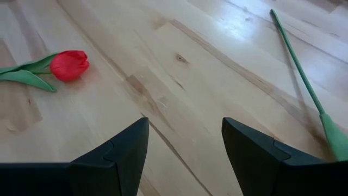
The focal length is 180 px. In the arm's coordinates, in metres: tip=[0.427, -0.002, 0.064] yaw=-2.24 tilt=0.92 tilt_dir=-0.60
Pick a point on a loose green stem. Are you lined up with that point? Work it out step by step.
Loose green stem: pixel (296, 64)
Spot straight below the gripper: (190, 156)
Error right in the image: about 0.136 m
Error up in the image: about 0.108 m
Image right, in the arm's axes = (cos(yaw), sin(yaw)) = (cos(-2.24), sin(-2.24)) = (-0.620, -0.784)
Image up, in the arm's axes = (-sin(yaw), cos(yaw)) = (0.784, -0.620)
Move = error right * image right + error up * image up = 0.136 * (-0.620, -0.784) + 0.108 * (0.784, -0.620) = (0.000, -0.174) m
Target = tip + move = (0.427, -0.002) + (0.000, -0.174) = (0.427, -0.176) m
Length of the move = sqrt(0.000^2 + (-0.174)^2) = 0.174 m
Lined up (within 0.02 m)? 0.174 >= 0.02, so no
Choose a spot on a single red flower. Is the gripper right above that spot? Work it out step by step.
Single red flower: pixel (69, 64)
Spot straight below the gripper: (190, 156)
Error right in the image: about -0.138 m
Error up in the image: about 0.102 m
Image right, in the arm's axes = (cos(yaw), sin(yaw)) = (cos(-2.24), sin(-2.24)) = (-0.620, -0.784)
Image up, in the arm's axes = (-sin(yaw), cos(yaw)) = (0.784, -0.620)
Move = error right * image right + error up * image up = -0.138 * (-0.620, -0.784) + 0.102 * (0.784, -0.620) = (0.166, 0.045) m
Target = tip + move = (0.427, -0.002) + (0.166, 0.045) = (0.593, 0.043) m
Length of the move = sqrt(0.166^2 + 0.045^2) = 0.172 m
Lined up (within 0.02 m)? 0.172 >= 0.02, so no
